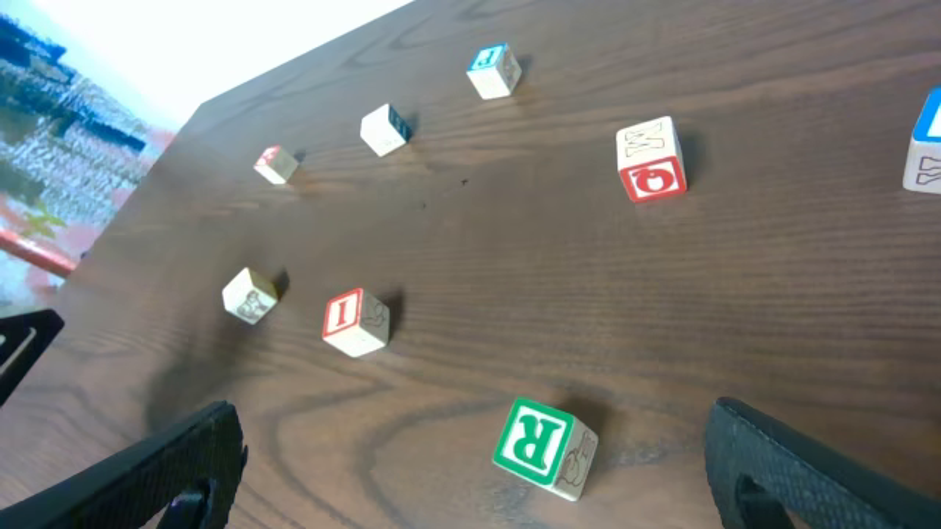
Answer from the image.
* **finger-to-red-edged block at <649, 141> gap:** 209 millimetres
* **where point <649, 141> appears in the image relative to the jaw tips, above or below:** above
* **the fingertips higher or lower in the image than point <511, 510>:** higher
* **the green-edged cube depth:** 192 millimetres
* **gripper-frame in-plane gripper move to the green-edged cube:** 33 millimetres to the right, 76 millimetres down
